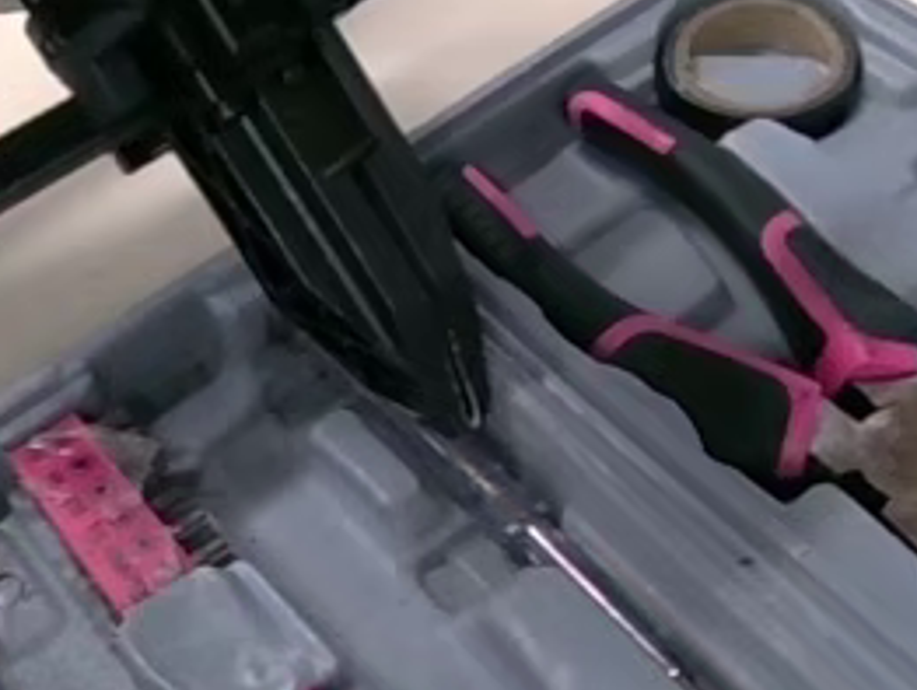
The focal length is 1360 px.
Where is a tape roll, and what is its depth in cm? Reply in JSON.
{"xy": [740, 57], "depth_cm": 30.7}
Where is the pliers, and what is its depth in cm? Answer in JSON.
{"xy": [866, 415], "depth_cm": 24.8}
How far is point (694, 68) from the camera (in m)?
0.306
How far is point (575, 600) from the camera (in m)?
0.234
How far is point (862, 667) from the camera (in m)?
0.218
